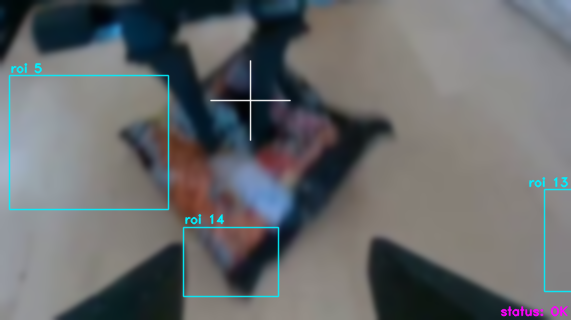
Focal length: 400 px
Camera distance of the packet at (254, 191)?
Depth: 8.8 inches.
